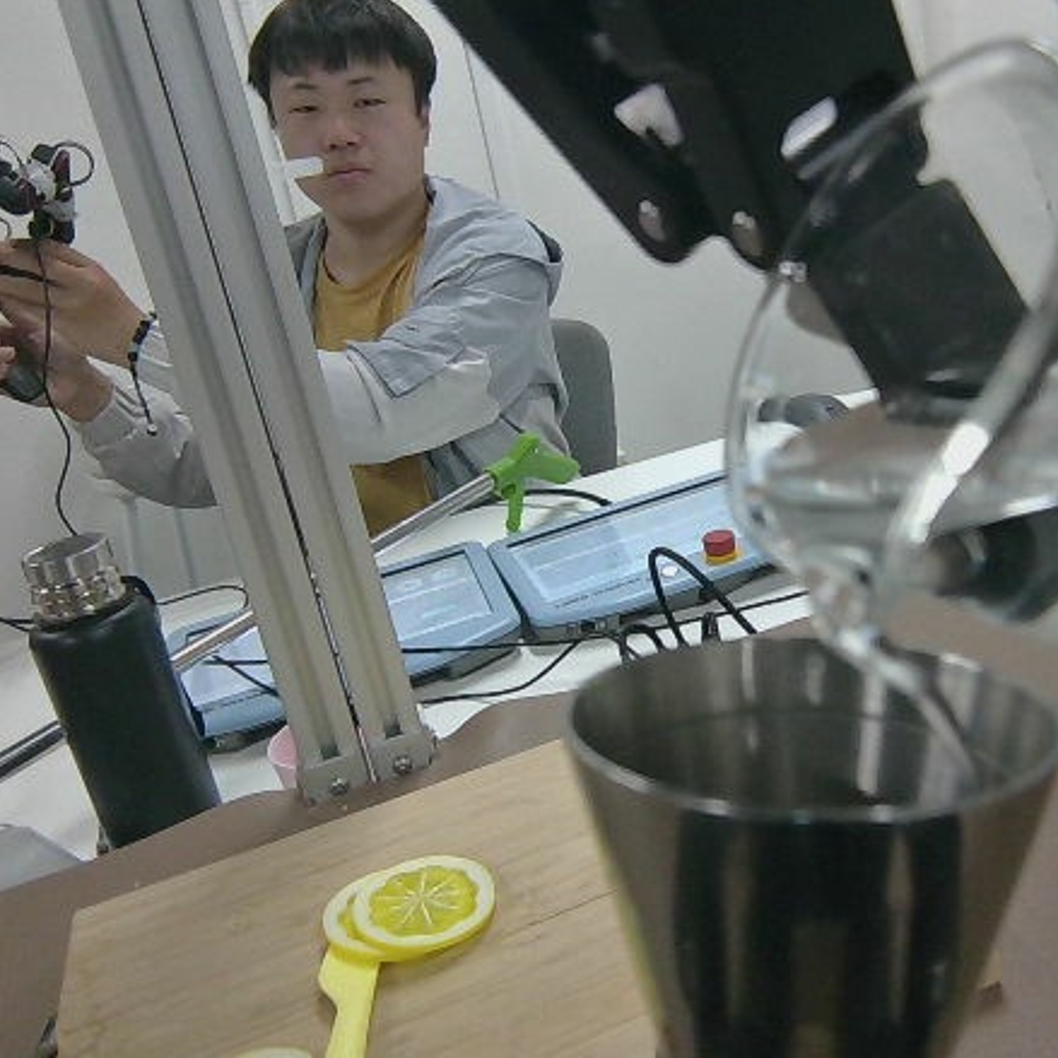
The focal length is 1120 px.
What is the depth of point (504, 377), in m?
1.258
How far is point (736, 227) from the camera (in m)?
0.192
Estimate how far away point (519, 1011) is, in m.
0.405
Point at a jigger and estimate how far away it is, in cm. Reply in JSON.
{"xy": [815, 859], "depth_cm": 13.9}
